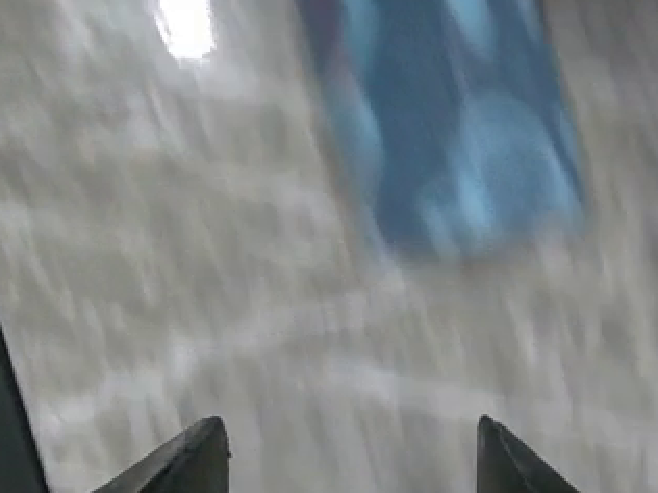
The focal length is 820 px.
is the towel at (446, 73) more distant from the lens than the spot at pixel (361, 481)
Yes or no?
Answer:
no
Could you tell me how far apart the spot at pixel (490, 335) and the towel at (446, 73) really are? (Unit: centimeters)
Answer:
about 10 cm
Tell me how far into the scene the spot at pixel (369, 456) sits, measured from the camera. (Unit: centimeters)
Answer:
about 27 cm
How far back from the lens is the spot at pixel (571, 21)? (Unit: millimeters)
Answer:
about 241 mm
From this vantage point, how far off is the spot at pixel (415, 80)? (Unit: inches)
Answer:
about 8 in
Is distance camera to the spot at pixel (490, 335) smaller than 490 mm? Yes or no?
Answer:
yes
